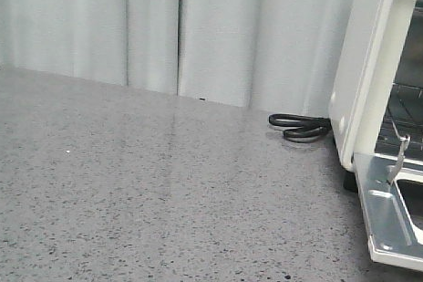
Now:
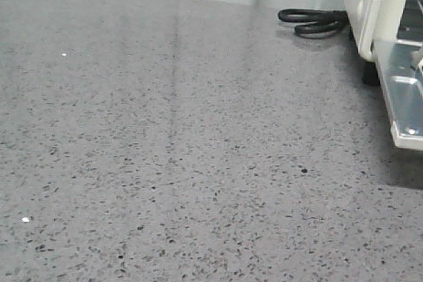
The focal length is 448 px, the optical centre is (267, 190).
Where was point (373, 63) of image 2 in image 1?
[353, 173]
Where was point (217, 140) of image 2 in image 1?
[207, 242]
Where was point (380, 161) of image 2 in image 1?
[358, 269]
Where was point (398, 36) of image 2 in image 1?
[376, 150]
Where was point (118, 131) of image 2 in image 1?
[114, 232]
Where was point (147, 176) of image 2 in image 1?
[139, 279]
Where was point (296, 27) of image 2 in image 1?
[285, 131]
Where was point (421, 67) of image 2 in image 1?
[396, 182]
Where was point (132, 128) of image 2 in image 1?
[128, 228]
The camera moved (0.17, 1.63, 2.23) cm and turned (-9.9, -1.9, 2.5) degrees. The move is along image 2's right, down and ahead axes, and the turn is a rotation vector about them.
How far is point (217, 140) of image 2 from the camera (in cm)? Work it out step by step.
Same point in image 1: (207, 242)
Lens distortion: small
Without the rotation = (207, 242) rotated by (9.9, 1.9, -2.5) degrees = (223, 167)
Parallax in y = 167 − 140 = 27 px
Pixels from centre = 167 − 190 = -23 px
Depth = (focal length × move down − pixels from centre × move ahead) ÷ parallax = (448 × 1.63 − (-23) × 2.23) ÷ 27 = (730.24 − (-51.29)) ÷ 27 = 781.53 ÷ 27 = 28.9 cm
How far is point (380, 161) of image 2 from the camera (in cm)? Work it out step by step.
Same point in image 1: (358, 269)
Lens distortion: small
Without the rotation = (358, 269) rotated by (9.9, 1.9, -2.5) degrees = (374, 187)
Parallax in y = 187 − 161 = 26 px
Pixels from centre = 187 − 190 = -3 px
Depth = (focal length × move down − pixels from centre × move ahead) ÷ parallax = (448 × 1.63 − (-3) × 2.23) ÷ 26 = (730.24 − (-6.69)) ÷ 26 = 736.93 ÷ 26 = 28.3 cm
